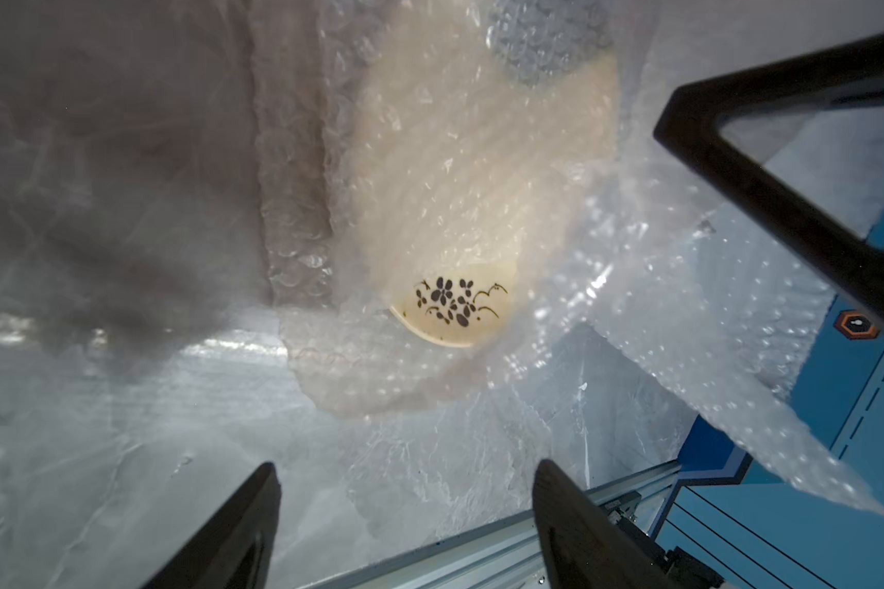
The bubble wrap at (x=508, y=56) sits 16 cm from the gripper's fingertips.
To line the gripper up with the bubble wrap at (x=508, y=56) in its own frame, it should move 4 cm to the right and 10 cm up.
